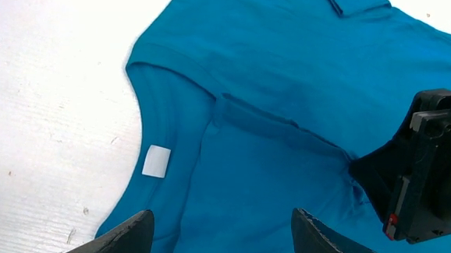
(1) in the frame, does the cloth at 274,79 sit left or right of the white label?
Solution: right
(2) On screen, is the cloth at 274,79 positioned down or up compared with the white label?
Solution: up
